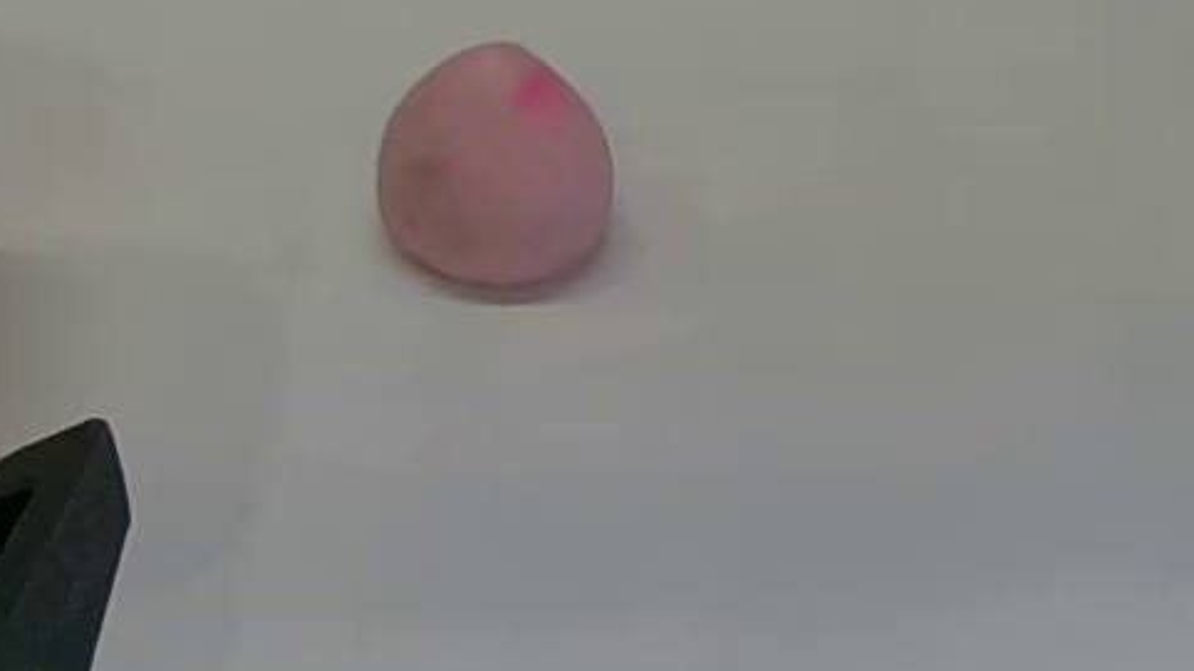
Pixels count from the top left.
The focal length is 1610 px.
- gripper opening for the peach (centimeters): 6.0
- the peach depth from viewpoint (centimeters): 39.1
